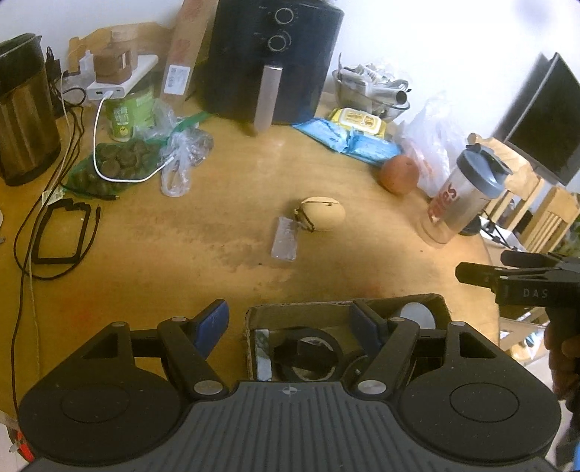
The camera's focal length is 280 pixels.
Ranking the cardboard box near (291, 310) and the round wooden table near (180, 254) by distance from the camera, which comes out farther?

The round wooden table

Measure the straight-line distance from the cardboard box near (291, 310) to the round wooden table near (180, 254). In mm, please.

169 mm

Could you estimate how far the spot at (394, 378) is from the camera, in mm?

62 mm

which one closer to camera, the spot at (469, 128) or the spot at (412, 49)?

The spot at (412, 49)

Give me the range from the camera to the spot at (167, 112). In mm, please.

436 mm

